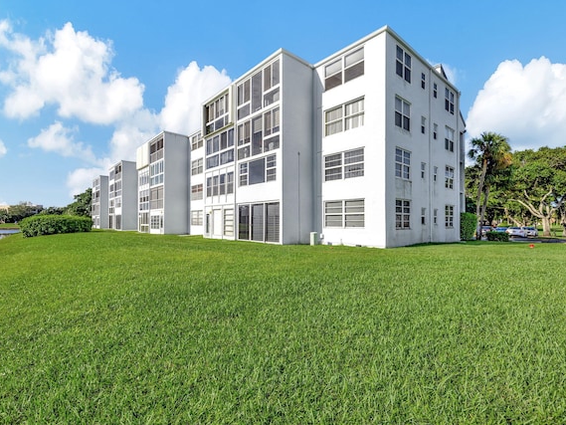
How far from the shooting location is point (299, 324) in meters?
4.49

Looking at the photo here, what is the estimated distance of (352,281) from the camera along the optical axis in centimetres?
683

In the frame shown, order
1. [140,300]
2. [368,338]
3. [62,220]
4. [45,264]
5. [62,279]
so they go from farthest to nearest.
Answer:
1. [62,220]
2. [45,264]
3. [62,279]
4. [140,300]
5. [368,338]

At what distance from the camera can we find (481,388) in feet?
9.85

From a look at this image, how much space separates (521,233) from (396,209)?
31.0m

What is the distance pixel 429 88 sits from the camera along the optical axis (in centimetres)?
1990

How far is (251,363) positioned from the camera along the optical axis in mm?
3431

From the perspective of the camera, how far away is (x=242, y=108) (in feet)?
71.0

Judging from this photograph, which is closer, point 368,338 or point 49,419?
point 49,419

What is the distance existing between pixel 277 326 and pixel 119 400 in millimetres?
2224

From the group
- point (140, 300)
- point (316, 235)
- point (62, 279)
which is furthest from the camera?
point (316, 235)

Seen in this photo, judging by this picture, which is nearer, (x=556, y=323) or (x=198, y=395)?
(x=198, y=395)

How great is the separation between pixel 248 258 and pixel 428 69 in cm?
1819

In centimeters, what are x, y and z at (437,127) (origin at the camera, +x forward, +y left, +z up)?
(2076, -1065, 587)

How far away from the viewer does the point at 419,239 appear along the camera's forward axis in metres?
18.4

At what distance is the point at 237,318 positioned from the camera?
4.82m

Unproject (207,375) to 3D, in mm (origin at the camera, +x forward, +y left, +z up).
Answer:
(3229, 850, -1826)

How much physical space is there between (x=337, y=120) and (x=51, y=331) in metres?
17.1

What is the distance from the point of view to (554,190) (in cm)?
3681

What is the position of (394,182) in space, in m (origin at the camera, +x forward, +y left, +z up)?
(16.39, -6.11, 1.65)

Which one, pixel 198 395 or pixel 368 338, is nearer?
pixel 198 395

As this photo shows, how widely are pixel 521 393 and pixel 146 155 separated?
4059 centimetres

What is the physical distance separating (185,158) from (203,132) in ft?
29.2
